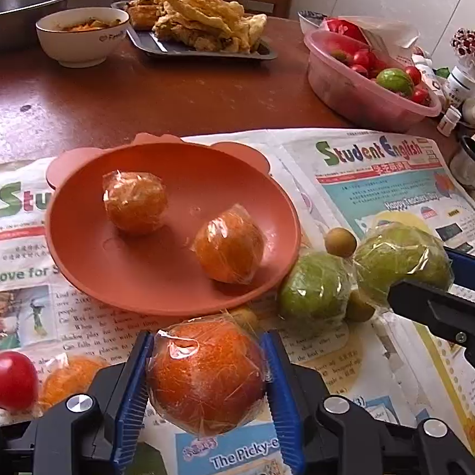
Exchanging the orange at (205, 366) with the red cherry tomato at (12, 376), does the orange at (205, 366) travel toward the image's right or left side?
left

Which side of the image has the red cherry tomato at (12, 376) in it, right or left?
left

